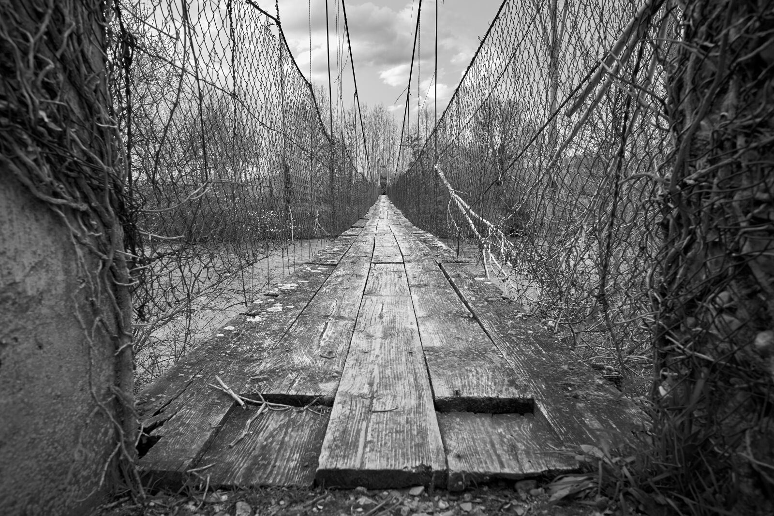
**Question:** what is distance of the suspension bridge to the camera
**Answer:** 1056 millimetres

